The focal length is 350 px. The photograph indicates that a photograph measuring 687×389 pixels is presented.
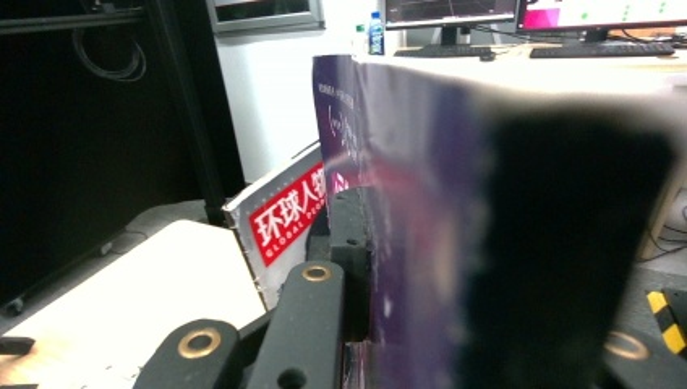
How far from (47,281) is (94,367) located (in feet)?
4.282

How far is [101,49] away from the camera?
4.623 ft

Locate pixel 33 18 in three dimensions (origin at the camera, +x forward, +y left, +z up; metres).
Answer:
(1.140, 1.004, 0.576)

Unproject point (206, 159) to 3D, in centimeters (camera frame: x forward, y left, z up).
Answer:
(172.5, 66.4, 17.7)

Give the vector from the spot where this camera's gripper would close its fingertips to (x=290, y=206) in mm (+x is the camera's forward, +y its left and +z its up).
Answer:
(211, 56, -2)

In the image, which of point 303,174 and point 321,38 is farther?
point 321,38

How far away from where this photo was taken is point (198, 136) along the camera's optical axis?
5.463 ft

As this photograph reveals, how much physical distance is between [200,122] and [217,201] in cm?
41.7

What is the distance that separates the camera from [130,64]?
1510mm

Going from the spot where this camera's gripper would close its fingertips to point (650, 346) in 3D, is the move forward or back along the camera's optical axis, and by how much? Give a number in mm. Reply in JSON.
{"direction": "back", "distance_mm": 54}

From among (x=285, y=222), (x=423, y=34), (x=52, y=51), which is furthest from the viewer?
(x=423, y=34)

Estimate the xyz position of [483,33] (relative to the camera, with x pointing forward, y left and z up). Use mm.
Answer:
(1798, -731, 836)

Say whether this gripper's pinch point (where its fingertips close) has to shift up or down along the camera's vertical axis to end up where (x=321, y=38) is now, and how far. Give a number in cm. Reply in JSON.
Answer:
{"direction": "up", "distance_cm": 69.1}

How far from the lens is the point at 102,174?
5.037ft

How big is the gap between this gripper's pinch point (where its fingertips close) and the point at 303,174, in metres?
0.235

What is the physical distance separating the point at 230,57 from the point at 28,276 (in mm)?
1263

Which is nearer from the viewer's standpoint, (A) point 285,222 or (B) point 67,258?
(A) point 285,222

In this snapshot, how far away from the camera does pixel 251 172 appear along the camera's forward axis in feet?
6.768

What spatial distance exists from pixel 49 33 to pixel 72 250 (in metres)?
0.858

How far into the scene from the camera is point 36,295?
152.3 centimetres

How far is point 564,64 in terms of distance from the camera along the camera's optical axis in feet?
4.054

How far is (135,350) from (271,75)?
144.7 cm

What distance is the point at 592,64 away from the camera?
46.91 inches

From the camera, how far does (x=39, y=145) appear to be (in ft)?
4.245

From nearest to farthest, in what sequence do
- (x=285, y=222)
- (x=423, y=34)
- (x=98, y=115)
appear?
(x=285, y=222)
(x=98, y=115)
(x=423, y=34)

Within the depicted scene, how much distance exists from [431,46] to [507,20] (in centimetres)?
37.4
